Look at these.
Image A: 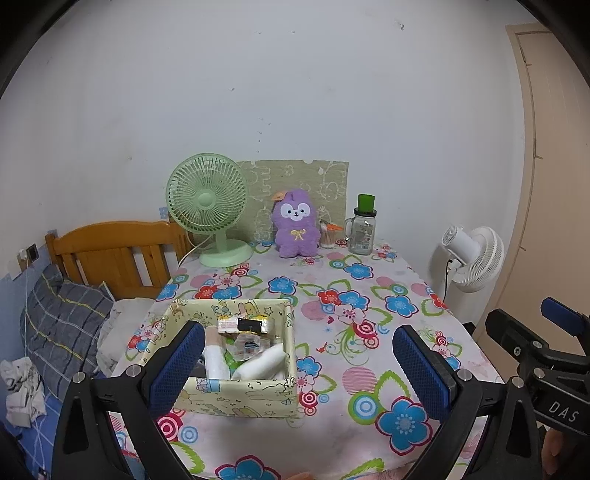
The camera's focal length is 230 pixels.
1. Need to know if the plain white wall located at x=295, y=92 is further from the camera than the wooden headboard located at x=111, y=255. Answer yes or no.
No.
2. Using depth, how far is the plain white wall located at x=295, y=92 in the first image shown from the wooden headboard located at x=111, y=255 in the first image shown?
About 0.95 m.
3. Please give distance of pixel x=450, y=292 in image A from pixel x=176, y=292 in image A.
About 1.25 m.
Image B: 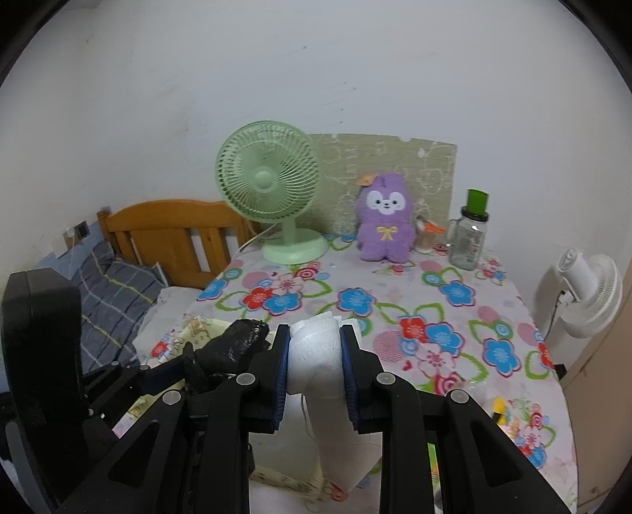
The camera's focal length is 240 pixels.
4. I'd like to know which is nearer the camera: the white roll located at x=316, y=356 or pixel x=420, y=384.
The white roll located at x=316, y=356.
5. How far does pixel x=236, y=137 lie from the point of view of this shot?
About 0.39 m.
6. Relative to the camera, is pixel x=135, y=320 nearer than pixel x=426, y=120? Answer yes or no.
No.
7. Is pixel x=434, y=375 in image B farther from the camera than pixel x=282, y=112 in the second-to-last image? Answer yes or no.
No.
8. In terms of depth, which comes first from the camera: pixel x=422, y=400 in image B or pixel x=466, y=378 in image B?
Pixel x=422, y=400 in image B.
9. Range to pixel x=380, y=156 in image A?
About 0.71 m.
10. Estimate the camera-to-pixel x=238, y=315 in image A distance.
About 0.34 m.
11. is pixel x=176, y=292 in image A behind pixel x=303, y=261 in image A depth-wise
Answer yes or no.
No.
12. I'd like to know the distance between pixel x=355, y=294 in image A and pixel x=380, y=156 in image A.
About 0.50 m.
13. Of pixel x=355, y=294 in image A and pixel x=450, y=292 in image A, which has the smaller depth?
Pixel x=355, y=294 in image A.
